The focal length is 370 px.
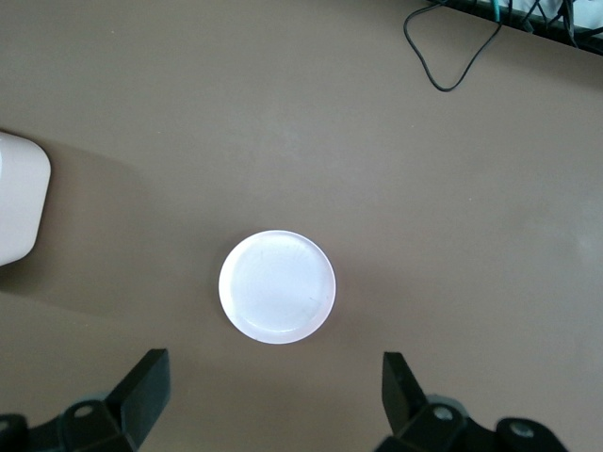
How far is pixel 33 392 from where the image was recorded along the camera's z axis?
2.014 ft

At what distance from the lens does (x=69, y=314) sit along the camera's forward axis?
602 mm

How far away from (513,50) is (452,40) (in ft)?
0.323

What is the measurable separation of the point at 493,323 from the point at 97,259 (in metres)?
0.666

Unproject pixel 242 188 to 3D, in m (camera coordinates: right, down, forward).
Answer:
(-0.098, -0.062, 0.584)

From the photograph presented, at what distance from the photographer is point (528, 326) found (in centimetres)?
61.0

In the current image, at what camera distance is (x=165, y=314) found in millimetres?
603

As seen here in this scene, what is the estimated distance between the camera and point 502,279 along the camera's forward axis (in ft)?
1.975

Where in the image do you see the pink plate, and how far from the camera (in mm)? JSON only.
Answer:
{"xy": [276, 286], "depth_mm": 596}

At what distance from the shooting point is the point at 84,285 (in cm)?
59.7

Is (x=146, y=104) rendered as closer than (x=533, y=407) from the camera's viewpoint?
Yes

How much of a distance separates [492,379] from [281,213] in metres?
0.457

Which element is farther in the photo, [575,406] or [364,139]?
[575,406]

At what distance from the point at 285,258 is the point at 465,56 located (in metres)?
0.427

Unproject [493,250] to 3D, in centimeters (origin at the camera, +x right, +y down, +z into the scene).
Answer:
(31.1, 3.7, 59.7)

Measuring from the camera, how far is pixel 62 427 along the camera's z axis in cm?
9.8

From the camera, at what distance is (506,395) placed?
0.621 meters
